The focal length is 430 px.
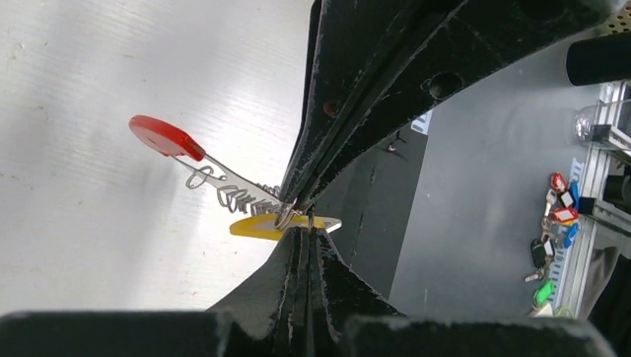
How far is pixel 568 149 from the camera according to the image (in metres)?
0.680

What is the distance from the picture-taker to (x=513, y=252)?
619 millimetres

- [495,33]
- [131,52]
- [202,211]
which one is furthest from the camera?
[202,211]

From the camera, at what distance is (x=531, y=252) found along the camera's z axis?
64.4cm

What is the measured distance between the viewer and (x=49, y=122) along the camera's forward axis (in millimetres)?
303

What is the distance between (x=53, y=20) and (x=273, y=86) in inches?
6.95

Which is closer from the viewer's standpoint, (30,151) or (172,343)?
(172,343)

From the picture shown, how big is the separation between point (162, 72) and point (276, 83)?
0.335 ft

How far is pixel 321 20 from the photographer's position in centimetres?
10.6

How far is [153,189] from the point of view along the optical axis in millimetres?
344

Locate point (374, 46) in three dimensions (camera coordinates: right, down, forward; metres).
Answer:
(0.014, -0.033, 0.106)

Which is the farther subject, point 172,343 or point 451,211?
point 451,211

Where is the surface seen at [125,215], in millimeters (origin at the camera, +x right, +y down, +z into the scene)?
(-149, 29, 333)

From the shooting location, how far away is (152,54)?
33.8 cm

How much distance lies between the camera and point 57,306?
0.312 m

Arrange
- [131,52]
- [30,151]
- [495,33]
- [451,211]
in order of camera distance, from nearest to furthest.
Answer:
[495,33]
[30,151]
[131,52]
[451,211]

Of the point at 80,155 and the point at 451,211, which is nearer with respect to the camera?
the point at 80,155

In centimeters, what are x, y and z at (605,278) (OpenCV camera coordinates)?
(62.6, 21.5, 91.2)

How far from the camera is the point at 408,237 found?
50.1 centimetres

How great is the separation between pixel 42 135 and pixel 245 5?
195mm

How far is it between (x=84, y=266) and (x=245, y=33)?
0.233 m

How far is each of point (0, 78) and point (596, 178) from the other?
83.4 centimetres

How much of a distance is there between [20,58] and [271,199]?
0.238 metres
